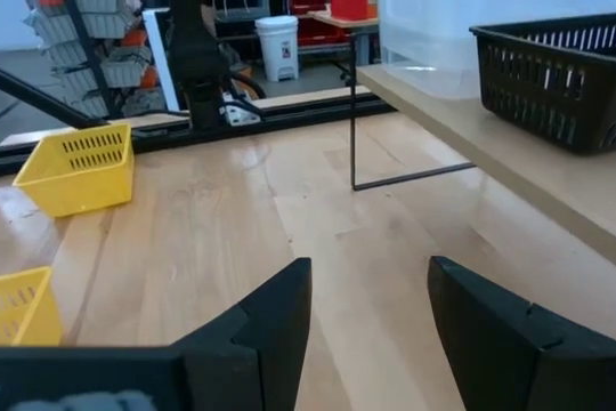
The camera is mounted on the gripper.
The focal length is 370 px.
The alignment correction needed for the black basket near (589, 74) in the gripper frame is 109 millimeters to the right and 54 millimeters up.
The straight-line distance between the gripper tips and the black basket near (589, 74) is 150 millimeters.
